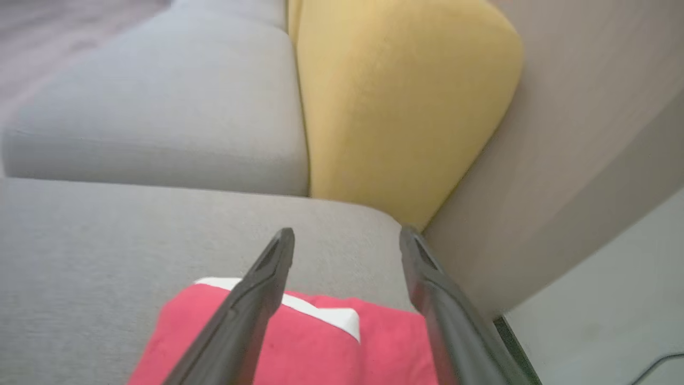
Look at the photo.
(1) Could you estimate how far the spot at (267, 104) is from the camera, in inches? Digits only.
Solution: 26.2
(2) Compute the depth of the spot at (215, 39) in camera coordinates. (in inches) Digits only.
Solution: 35.5
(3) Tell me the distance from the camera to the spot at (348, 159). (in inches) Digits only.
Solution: 19.8
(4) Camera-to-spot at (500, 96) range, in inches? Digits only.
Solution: 17.5
